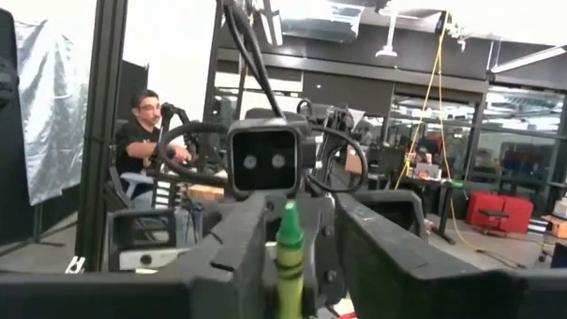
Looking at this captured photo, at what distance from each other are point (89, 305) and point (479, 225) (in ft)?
18.096

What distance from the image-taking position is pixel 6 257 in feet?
7.174

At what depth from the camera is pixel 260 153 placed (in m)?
0.197

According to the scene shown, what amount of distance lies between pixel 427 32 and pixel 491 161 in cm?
217.0

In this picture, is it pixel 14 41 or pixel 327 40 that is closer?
pixel 14 41

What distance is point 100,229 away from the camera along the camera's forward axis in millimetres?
502

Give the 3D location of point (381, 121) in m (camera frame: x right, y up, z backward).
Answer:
(1.489, 0.577, -4.655)

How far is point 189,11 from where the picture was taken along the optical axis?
3.712 meters

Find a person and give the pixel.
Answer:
(147, 133)

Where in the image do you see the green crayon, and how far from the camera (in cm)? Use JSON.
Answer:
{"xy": [290, 265], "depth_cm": 9.5}

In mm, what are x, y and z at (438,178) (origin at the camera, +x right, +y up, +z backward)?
(2079, -257, -4137)

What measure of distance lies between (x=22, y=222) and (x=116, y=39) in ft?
8.886

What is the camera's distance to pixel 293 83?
4776 millimetres

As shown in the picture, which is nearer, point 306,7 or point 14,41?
point 14,41

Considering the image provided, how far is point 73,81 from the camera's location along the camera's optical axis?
2.683 metres

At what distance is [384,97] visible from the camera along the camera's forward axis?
464.1 cm

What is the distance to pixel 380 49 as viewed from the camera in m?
4.561

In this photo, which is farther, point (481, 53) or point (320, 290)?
point (481, 53)

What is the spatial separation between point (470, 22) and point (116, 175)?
15.262 feet
